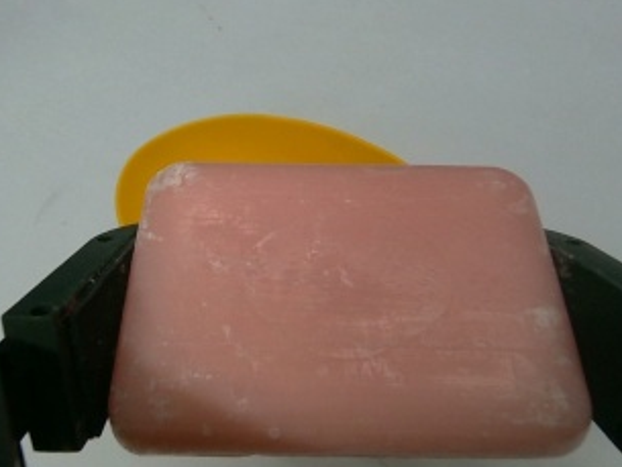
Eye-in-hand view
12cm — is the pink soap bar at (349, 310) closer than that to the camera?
Yep.
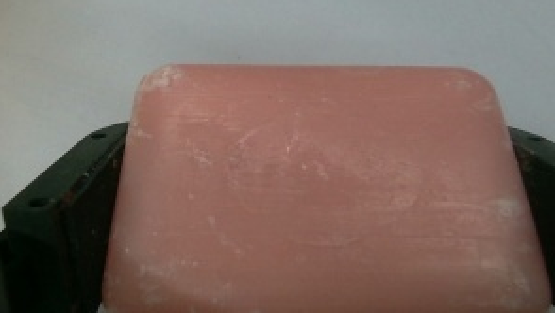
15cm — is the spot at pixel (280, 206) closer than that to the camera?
Yep.
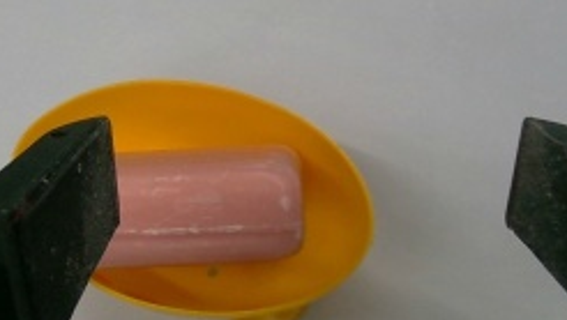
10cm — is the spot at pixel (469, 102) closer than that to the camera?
Nope.
